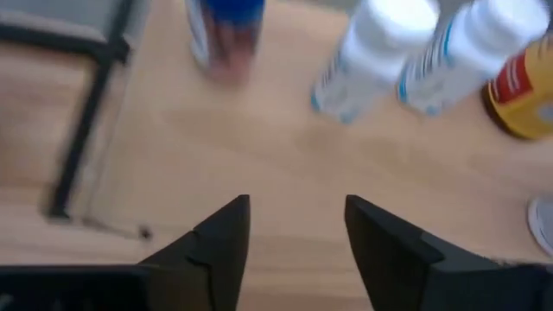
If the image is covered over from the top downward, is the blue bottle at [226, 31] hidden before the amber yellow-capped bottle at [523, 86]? Yes.
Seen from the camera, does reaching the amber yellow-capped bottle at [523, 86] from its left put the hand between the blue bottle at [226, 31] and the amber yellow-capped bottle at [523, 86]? Yes.
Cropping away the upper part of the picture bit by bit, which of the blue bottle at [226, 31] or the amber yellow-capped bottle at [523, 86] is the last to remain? The amber yellow-capped bottle.
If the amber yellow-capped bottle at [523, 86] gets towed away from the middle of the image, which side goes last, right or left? Left.
